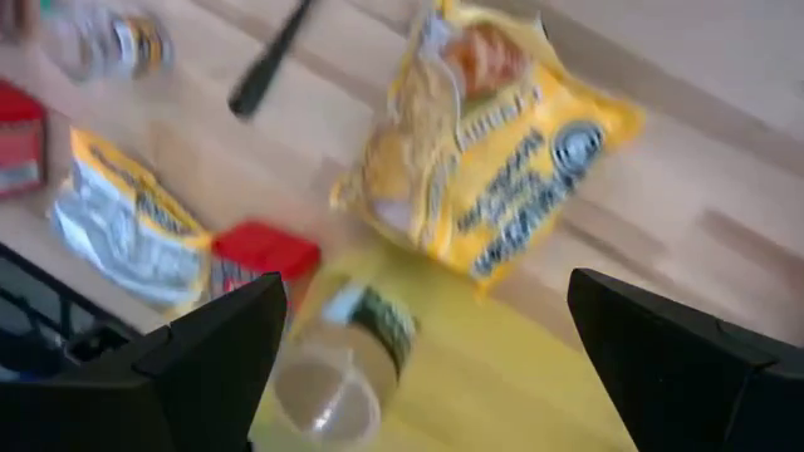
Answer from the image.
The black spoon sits twenty-seven centimetres from the camera.
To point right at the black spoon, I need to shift eleven centimetres left and four centimetres up.
